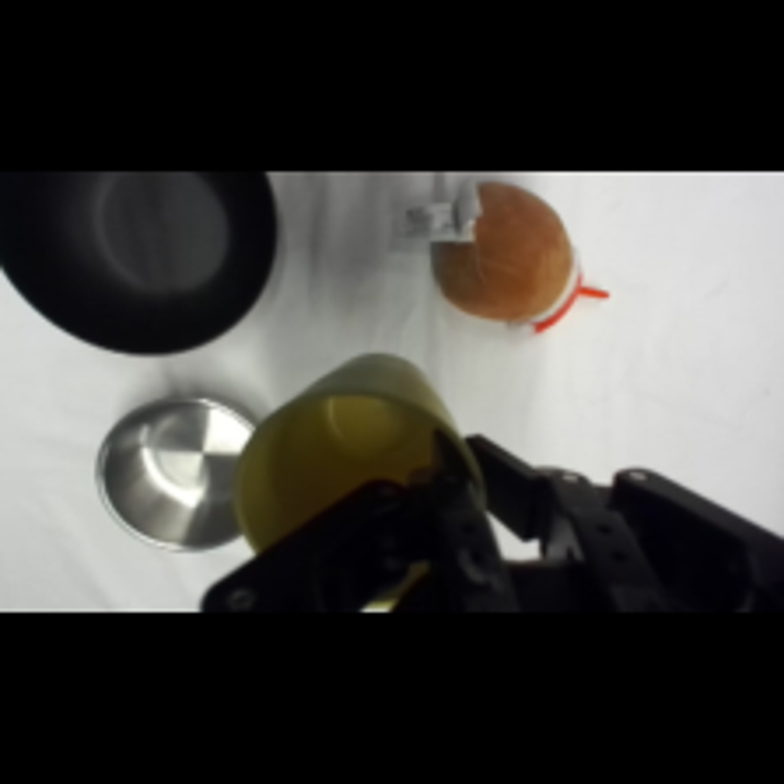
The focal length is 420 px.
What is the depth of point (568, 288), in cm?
33.8
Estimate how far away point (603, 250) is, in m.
0.390
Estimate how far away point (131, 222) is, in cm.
32.2
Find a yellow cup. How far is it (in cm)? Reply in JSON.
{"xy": [376, 418], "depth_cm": 21.2}
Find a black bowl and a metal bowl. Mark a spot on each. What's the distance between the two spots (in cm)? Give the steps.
Black bowl: pixel (127, 264), depth ≈ 32.9 cm
Metal bowl: pixel (166, 470), depth ≈ 37.9 cm
Gap in the image plane ≈ 17.0 cm
Depth gap = 37.9 - 32.9 = 5.0 cm
Total distance = √(gap in the image plane² + depth gap²) = √(17.0² + 5.0²) = 17.7 cm
